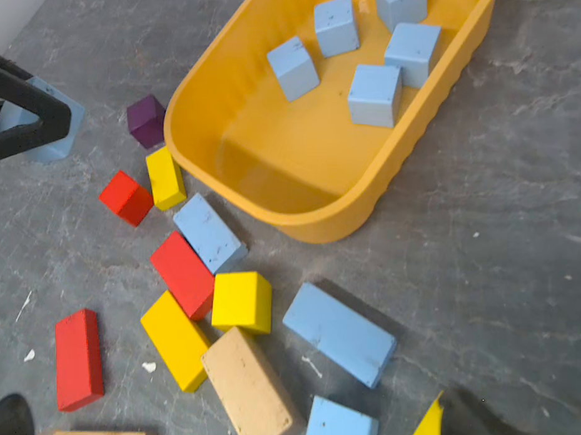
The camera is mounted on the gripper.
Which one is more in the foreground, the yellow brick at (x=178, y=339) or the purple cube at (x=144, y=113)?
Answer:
The yellow brick
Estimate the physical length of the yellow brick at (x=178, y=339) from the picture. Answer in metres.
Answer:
0.060 metres
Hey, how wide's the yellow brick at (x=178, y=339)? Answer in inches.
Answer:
1.2 inches
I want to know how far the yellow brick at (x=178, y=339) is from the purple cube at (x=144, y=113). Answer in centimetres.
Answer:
18.7 centimetres
